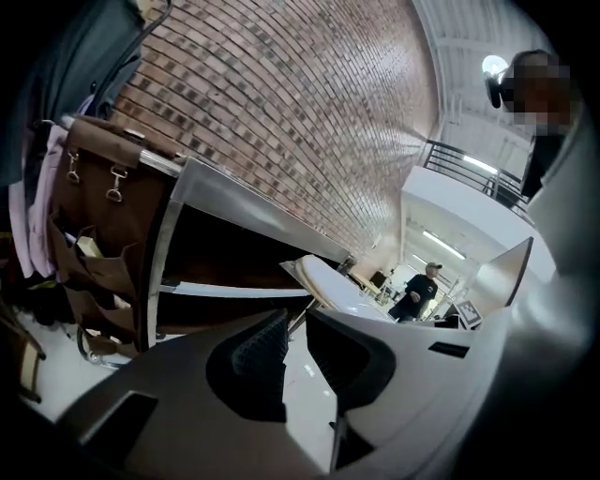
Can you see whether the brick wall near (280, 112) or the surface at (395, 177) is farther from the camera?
That's the surface at (395, 177).

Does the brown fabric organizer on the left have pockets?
Yes, it does.

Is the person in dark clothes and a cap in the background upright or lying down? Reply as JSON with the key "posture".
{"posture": "upright"}

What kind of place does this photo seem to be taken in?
It is an indoor room with a high white ceiling and an exposed brick wall.

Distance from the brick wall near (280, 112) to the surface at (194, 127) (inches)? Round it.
About 18 inches, straight-line.

